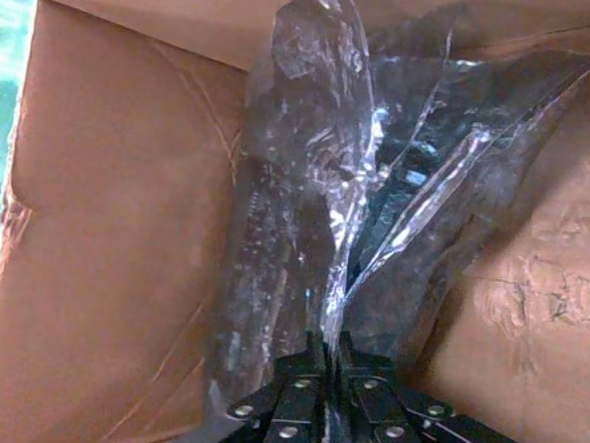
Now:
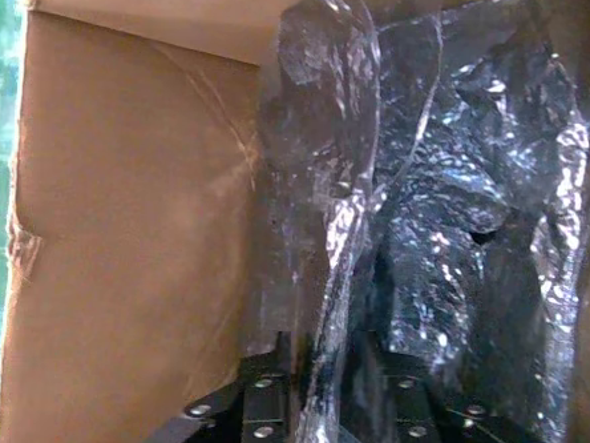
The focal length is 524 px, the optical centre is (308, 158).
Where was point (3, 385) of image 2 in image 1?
out of view
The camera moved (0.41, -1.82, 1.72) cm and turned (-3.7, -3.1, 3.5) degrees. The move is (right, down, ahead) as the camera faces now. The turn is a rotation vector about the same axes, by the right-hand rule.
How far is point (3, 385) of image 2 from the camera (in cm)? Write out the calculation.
Same point in image 1: out of view, so can't triangulate
Depth ≈ 21.7 cm
